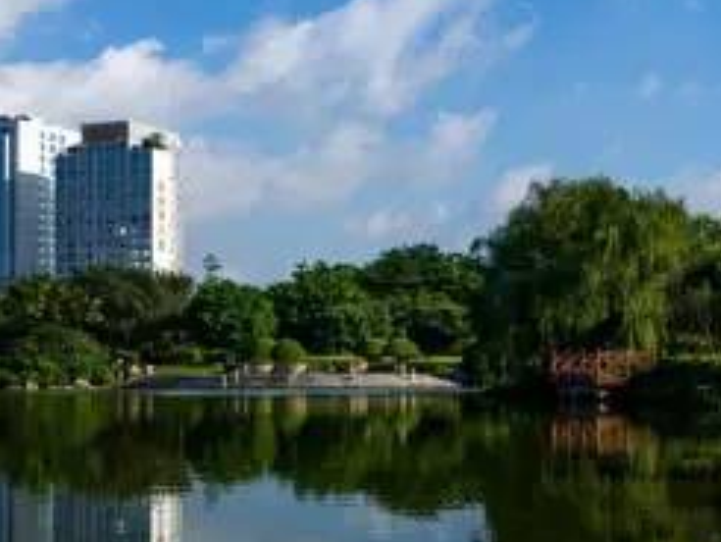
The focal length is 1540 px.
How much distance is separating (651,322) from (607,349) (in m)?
2.34

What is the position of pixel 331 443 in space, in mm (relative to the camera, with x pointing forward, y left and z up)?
(40626, 760, -4548)

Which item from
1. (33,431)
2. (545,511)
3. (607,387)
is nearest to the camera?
(545,511)

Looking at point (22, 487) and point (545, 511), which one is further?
point (22, 487)

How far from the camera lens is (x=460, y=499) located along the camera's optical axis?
25.1 meters

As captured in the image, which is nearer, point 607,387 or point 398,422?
point 398,422

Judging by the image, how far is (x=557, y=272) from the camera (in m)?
60.8

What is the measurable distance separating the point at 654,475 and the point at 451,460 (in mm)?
6479

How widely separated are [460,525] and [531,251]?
43.0 meters

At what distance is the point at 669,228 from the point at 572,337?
6.29m

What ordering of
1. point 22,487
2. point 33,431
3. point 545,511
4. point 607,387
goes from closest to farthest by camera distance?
1. point 545,511
2. point 22,487
3. point 33,431
4. point 607,387

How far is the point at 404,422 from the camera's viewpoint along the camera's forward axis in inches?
1961

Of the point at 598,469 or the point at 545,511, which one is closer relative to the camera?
the point at 545,511

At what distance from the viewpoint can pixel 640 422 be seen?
45472mm

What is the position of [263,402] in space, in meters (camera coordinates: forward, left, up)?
(70.25, 4.38, -5.97)

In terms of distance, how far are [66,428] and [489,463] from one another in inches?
776

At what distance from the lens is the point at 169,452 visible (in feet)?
123

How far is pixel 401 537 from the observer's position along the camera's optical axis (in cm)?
2040

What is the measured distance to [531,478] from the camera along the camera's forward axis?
1125 inches

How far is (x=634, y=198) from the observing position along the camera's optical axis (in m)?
60.9

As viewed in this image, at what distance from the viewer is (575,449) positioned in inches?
1395

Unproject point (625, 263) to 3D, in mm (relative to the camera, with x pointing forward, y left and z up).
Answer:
(59042, -10254, 281)

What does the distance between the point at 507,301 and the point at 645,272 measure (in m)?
6.77
